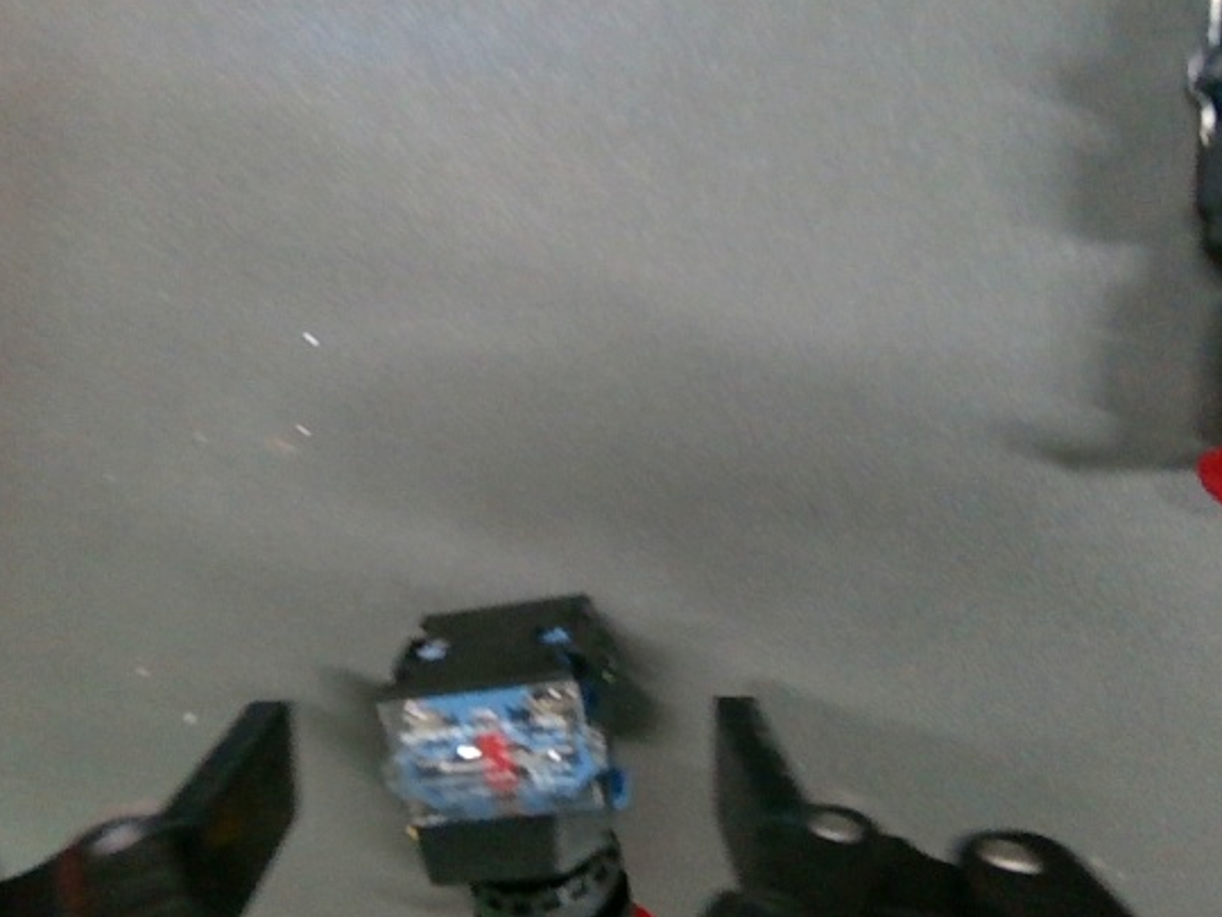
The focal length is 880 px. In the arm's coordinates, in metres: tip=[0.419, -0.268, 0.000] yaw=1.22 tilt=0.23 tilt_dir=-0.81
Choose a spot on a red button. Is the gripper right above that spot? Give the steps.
Red button: at (503, 759)
Going straight down, the gripper lands at: (506, 769)
Offset right in the image ≈ 0.003 m
Offset up in the image ≈ 0.017 m
Image right, in the arm's axes = (cos(yaw), sin(yaw)) = (cos(1.22), sin(1.22)) = (0.344, 0.939)
Image up, in the arm's axes = (-sin(yaw), cos(yaw)) = (-0.939, 0.344)
Move = offset right × image right + offset up × image up = 0.003 × (0.344, 0.939) + 0.017 × (-0.939, 0.344) = (-0.015, 0.009) m
Target = tip + move = (0.419, -0.268) + (-0.015, 0.009) = (0.404, -0.259) m
Length of the move = √((-0.015)² + 0.009²) = 0.017 m
Lined up (within 0.02 m)? 0.017 < 0.02, so yes
